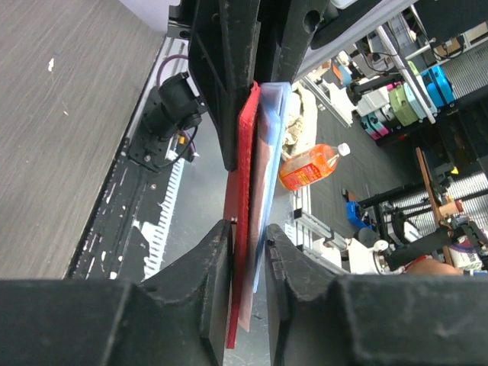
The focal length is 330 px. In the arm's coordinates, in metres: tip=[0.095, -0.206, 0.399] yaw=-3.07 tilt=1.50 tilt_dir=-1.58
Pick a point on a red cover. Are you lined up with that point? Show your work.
Red cover: at (248, 113)
Going straight down, the gripper lands at: (8, 332)
Gap right in the image: about -0.036 m, ignoring height (the point only appears right of the landing spot because of the viewpoint)
Gap up in the image: about 0.017 m
Image right, in the arm's axes = (cos(yaw), sin(yaw)) = (cos(-3.07), sin(-3.07)) = (-0.997, -0.072)
Image up, in the arm's axes = (-sin(yaw), cos(yaw)) = (0.072, -0.997)
Move = gap right * image right + gap up * image up = -0.036 * (-0.997, -0.072) + 0.017 * (0.072, -0.997) = (0.037, -0.014) m
New position = tip + move = (0.095, -0.206) + (0.037, -0.014) = (0.132, -0.220) m
Length of the move = sqrt(0.037^2 + (-0.014)^2) = 0.040 m
Lined up (within 0.02 m)? 0.040 >= 0.02, so no
